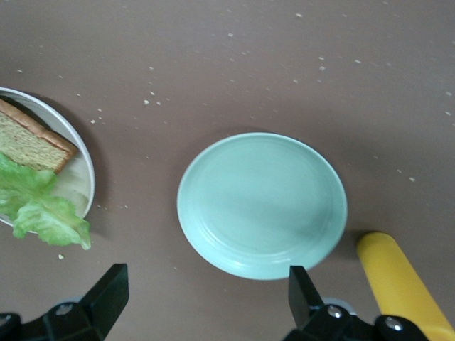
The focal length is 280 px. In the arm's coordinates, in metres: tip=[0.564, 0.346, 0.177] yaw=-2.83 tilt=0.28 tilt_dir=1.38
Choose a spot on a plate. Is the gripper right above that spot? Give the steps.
Plate: at (263, 202)
Going straight down, the gripper lands at: (239, 169)
Gap right in the picture ≈ 0.030 m
Gap up in the picture ≈ -0.045 m
Picture right, in the arm's axes = (cos(yaw), sin(yaw)) = (cos(-2.83), sin(-2.83)) = (-0.952, -0.307)
Picture up, in the arm's axes = (-sin(yaw), cos(yaw)) = (0.307, -0.952)
Move = gap right * picture right + gap up * picture up = 0.030 * (-0.952, -0.307) + (-0.045) * (0.307, -0.952) = (-0.042, 0.034) m
Target = tip + move = (0.564, 0.346) + (-0.042, 0.034) = (0.522, 0.380) m
Length of the move = sqrt((-0.042)^2 + 0.034^2) = 0.054 m
Lined up (within 0.02 m)? 0.054 >= 0.02, so no
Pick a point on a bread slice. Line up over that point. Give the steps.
Bread slice: at (32, 145)
Going straight down, the gripper lands at: (239, 169)
Gap right in the picture ≈ -0.250 m
Gap up in the picture ≈ 0.029 m
Picture right, in the arm's axes = (cos(yaw), sin(yaw)) = (cos(-2.83), sin(-2.83)) = (-0.952, -0.307)
Picture up, in the arm's axes = (-sin(yaw), cos(yaw)) = (0.307, -0.952)
Move = gap right * picture right + gap up * picture up = -0.250 * (-0.952, -0.307) + 0.029 * (0.307, -0.952) = (0.247, 0.049) m
Target = tip + move = (0.564, 0.346) + (0.247, 0.049) = (0.811, 0.395) m
Length of the move = sqrt(0.247^2 + 0.049^2) = 0.252 m
Lined up before the move (within 0.02 m)? 0.252 >= 0.02, so no
